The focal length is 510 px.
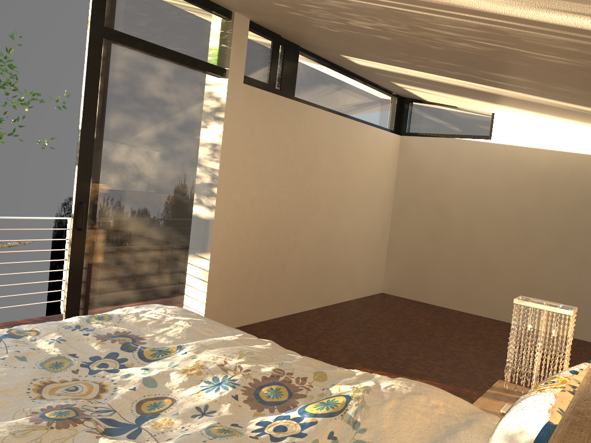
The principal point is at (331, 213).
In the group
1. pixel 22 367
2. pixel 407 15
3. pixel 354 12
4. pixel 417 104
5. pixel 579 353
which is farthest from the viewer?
pixel 417 104

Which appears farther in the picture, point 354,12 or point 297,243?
point 297,243

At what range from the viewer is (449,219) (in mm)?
5954

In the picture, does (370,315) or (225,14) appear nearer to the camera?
(225,14)

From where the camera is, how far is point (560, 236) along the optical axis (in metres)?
5.30

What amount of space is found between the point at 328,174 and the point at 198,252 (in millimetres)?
1732

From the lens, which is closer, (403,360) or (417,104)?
(403,360)

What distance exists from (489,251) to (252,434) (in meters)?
4.83

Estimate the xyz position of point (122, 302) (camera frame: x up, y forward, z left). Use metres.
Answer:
(-0.58, 3.35, 1.37)

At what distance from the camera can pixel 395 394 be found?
152cm

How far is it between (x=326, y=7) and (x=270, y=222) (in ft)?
6.55

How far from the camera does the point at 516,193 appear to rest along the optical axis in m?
5.54

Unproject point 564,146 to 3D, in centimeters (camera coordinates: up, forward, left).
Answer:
(70, 529, -242)

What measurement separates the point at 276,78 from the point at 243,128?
1.97ft

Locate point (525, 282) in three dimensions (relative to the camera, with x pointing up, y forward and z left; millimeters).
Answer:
(-736, 5476, -2085)

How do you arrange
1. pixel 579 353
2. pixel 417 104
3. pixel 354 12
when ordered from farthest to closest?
pixel 417 104
pixel 579 353
pixel 354 12

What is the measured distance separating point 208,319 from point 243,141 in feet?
6.73

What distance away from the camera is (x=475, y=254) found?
19.0ft

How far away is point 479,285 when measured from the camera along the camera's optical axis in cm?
575

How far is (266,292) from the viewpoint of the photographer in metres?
4.53

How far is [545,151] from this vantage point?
5391mm

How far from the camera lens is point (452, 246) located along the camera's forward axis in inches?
234

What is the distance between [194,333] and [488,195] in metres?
4.34
